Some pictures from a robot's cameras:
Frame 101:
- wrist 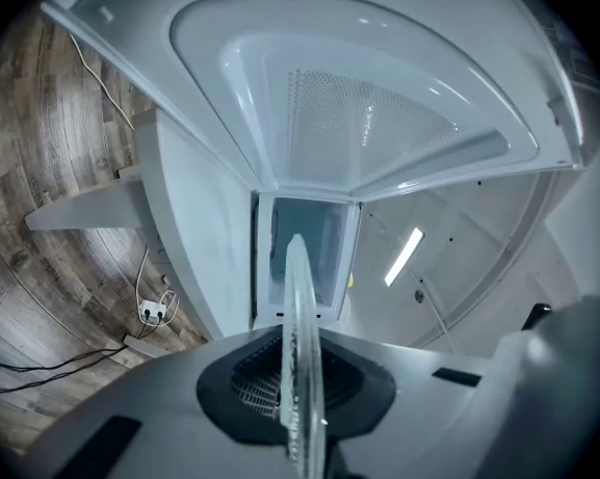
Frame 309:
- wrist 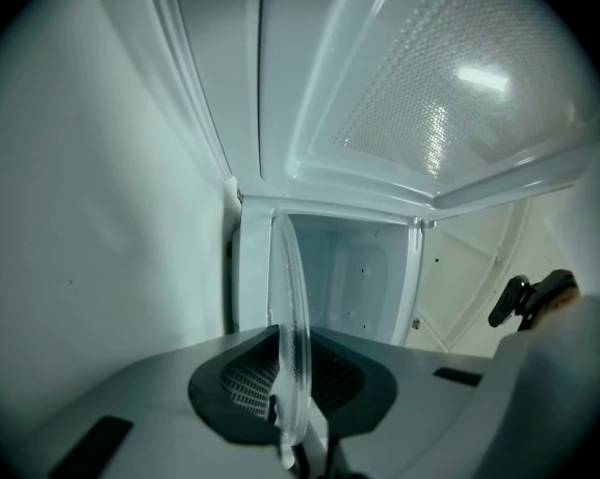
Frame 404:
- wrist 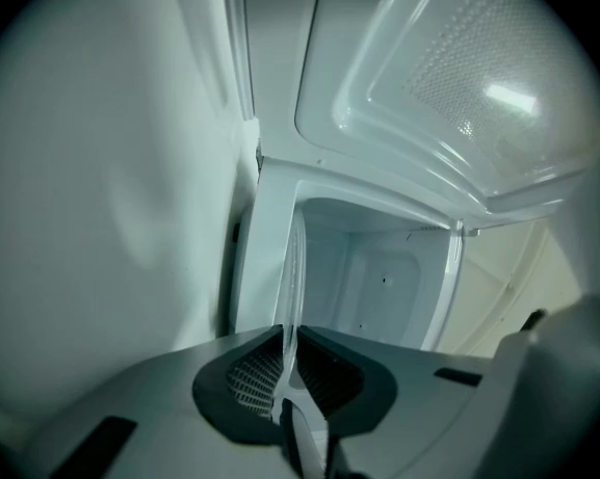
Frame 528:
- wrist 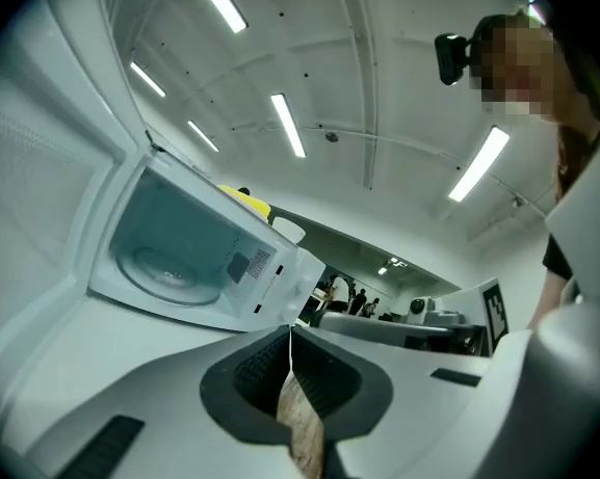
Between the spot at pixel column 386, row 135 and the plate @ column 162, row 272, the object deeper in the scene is the spot at pixel column 386, row 135.
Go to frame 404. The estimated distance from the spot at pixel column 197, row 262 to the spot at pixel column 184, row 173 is 4.7 cm.
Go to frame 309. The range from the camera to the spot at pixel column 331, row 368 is 6.6 cm.
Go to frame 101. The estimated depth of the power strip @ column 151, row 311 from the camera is 64.1 cm.
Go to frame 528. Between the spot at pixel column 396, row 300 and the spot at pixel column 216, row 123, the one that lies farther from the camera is the spot at pixel column 396, row 300.
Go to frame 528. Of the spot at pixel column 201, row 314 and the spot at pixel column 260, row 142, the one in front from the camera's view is the spot at pixel column 201, row 314.
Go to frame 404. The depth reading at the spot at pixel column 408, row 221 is 17.1 cm.
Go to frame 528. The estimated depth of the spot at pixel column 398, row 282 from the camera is 456.0 cm.
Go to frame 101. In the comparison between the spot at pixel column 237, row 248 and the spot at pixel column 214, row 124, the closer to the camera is the spot at pixel column 214, row 124.
